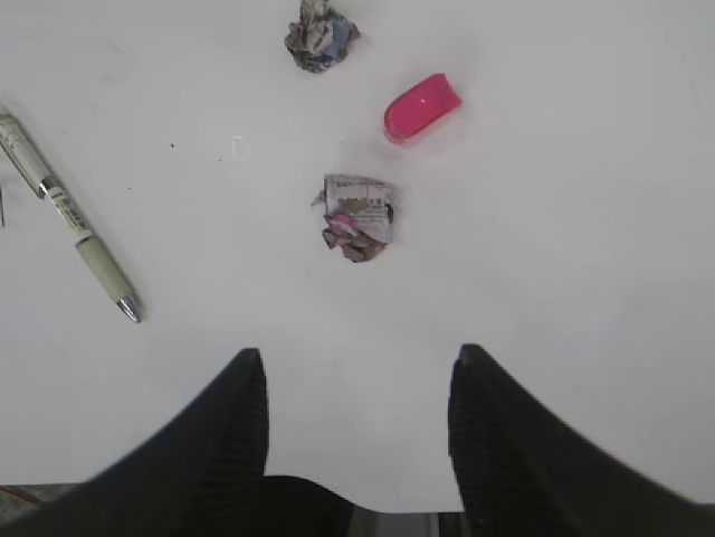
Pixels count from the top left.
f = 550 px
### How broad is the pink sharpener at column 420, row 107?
Approx. 2.0 cm

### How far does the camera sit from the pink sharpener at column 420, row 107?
Approx. 25.6 cm

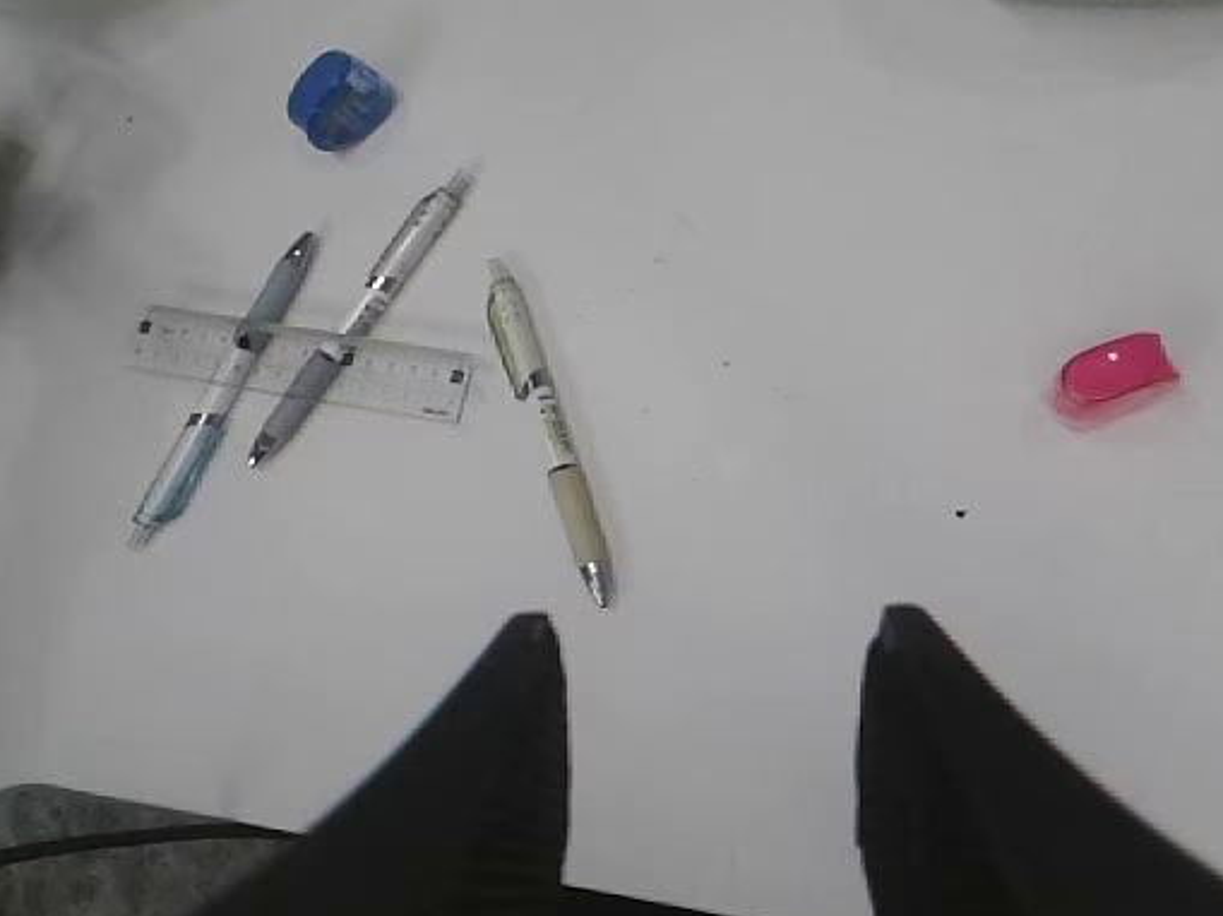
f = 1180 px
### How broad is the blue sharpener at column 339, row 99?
Approx. 3.9 cm

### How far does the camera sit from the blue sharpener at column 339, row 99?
Approx. 49.0 cm

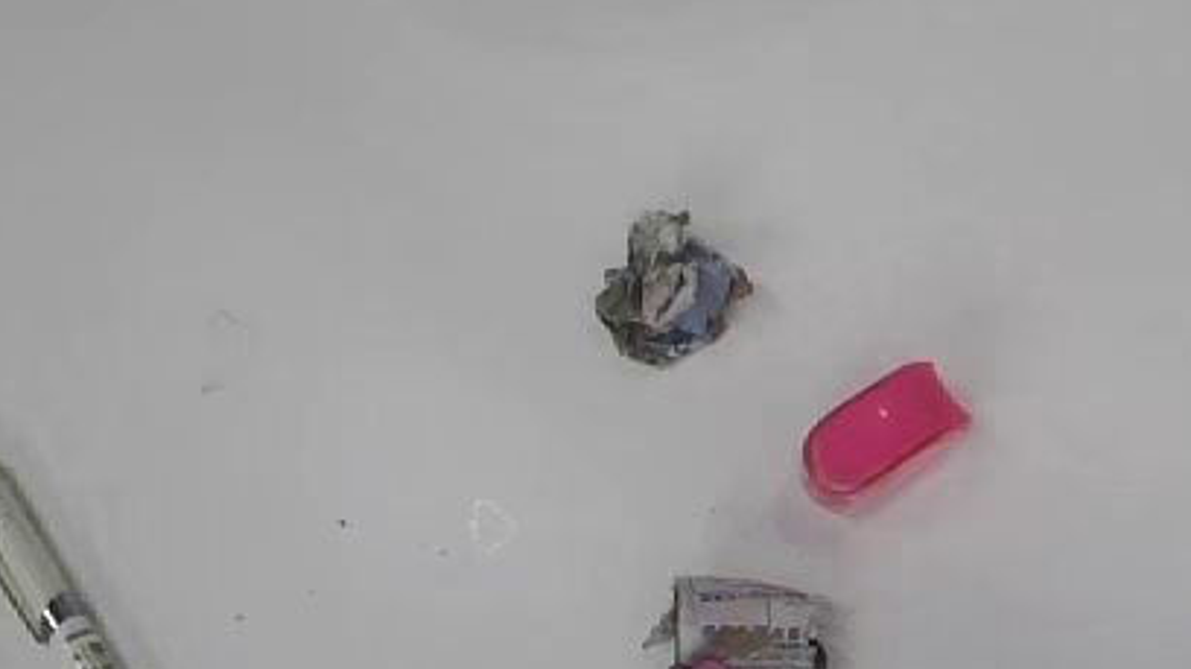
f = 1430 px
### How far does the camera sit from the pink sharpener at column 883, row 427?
Approx. 31.1 cm

